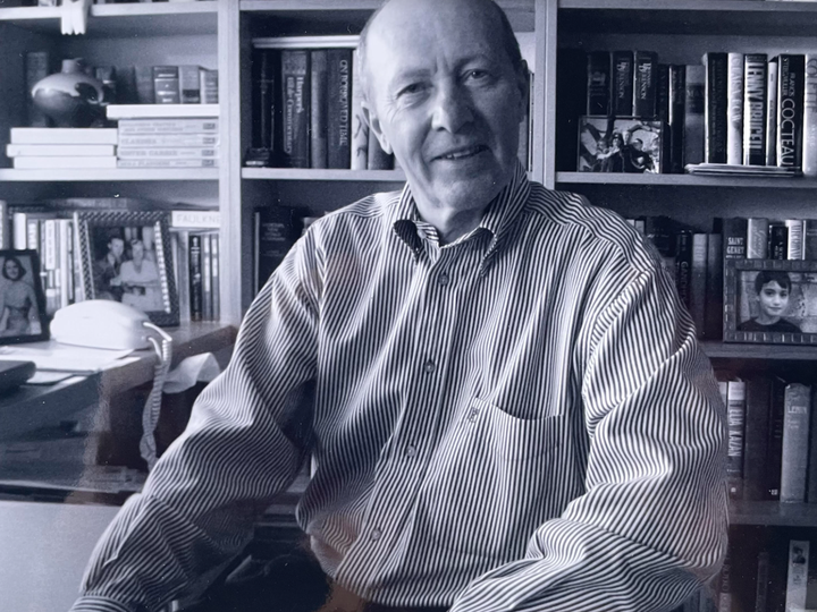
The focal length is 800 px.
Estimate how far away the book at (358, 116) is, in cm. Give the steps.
Opposite edges: (358, 49), (355, 170)
Real span ~ 26.0 cm
Apparent span = sqrt((358 - 355)**2 + (170 - 49)**2) = 121 px
Depth = focal length * real span / apparent span = 800 * 26.0 / 121 = 171.9 cm
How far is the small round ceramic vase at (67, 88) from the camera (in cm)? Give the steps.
Opposite edges: (30, 93), (104, 93)
Real span ~ 16.7 cm
Apparent span = 104 - 30 = 74 px
Depth = focal length * real span / apparent span = 800 * 16.7 / 74 = 180.5 cm
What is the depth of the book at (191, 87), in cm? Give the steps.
Opposite edges: (189, 65), (189, 103)
Real span ~ 8.7 cm
Apparent span = 103 - 65 = 38 px
Depth = focal length * real span / apparent span = 800 * 8.7 / 38 = 183.2 cm
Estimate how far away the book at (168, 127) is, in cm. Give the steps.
Opposite edges: (118, 126), (218, 125)
Real span ~ 21.9 cm
Apparent span = sqrt((218 - 118)**2 + (126 - 125)**2) = 100 px
Depth = focal length * real span / apparent span = 800 * 21.9 / 100 = 175.2 cm
